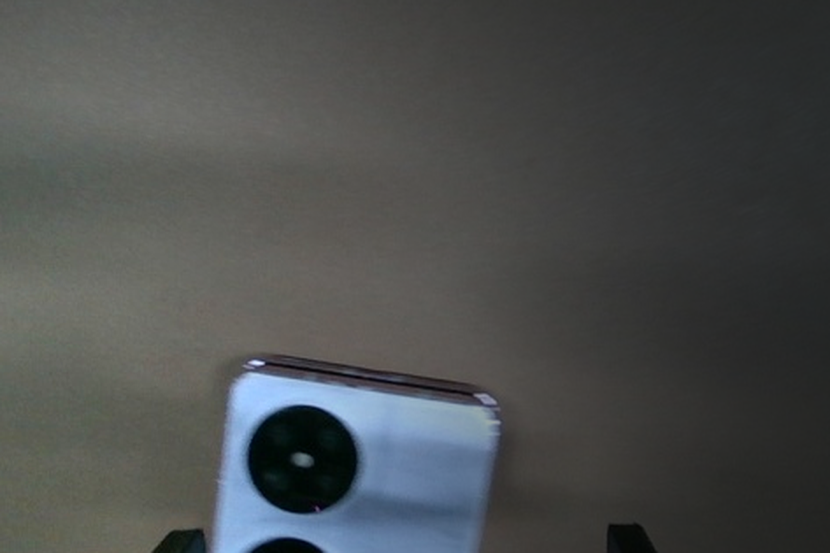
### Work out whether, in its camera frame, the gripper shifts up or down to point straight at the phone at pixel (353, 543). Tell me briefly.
Down in the wrist-cam view.

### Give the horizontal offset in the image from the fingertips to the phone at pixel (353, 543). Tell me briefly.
About 1.6 centimeters to the left.

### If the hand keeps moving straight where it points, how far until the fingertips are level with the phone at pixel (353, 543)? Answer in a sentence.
The phone at pixel (353, 543) is 2.0 centimeters ahead.

